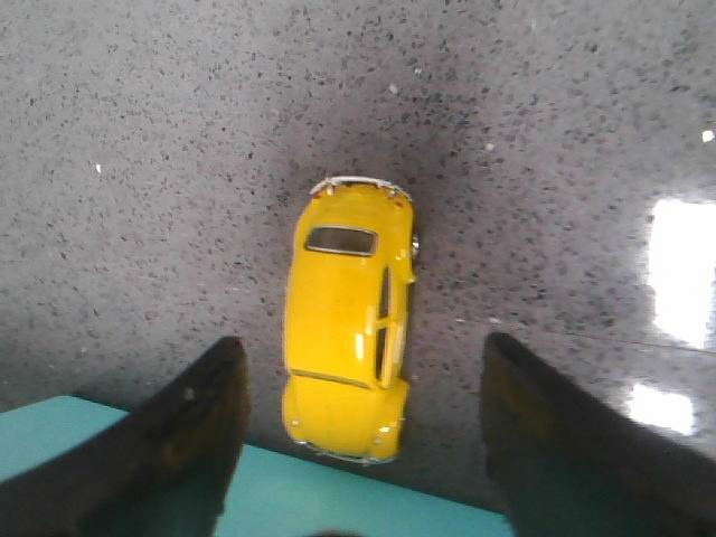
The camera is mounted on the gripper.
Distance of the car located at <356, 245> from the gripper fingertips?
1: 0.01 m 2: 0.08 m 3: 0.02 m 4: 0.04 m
2
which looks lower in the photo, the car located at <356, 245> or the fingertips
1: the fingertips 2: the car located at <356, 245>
1
